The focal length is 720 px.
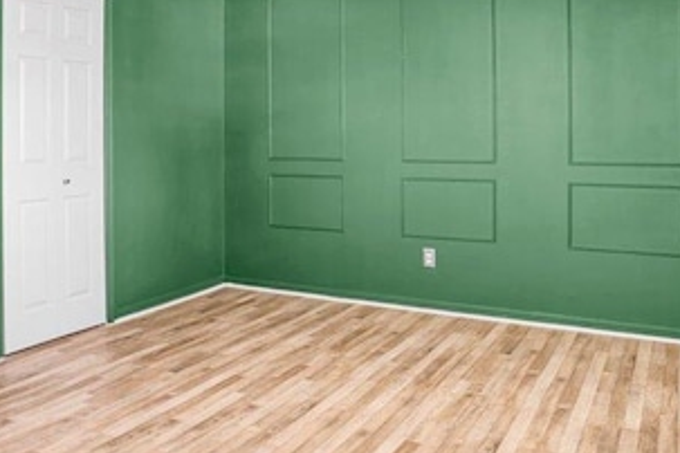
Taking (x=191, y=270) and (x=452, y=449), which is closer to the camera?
(x=452, y=449)

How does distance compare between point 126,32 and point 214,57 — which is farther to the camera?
point 214,57

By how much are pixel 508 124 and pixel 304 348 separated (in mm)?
2058

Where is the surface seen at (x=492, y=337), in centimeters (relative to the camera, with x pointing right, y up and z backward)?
(92, -66, -483)

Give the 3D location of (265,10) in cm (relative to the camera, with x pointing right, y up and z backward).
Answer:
(-61, 178, -574)

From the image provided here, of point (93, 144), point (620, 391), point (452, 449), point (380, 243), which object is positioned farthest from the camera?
point (380, 243)

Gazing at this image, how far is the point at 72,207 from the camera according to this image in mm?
4520

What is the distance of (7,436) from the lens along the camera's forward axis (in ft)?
10.0

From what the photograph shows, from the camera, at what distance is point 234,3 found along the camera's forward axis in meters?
5.87

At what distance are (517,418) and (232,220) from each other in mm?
3202

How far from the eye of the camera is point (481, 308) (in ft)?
17.4

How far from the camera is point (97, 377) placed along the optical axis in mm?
3811

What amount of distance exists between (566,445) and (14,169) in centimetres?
316

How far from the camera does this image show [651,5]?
464cm

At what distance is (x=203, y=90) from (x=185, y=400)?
2904 millimetres

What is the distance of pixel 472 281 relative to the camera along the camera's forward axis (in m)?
5.31

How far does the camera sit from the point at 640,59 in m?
4.71

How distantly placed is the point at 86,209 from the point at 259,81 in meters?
1.91

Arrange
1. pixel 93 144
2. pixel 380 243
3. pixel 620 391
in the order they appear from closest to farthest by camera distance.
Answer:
pixel 620 391, pixel 93 144, pixel 380 243

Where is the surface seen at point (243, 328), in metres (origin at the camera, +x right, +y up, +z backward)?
(-0.66, -0.66, -4.87)

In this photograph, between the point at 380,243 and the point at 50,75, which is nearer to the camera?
the point at 50,75

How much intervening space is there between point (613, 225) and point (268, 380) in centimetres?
246

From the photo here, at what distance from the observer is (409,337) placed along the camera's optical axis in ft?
15.7
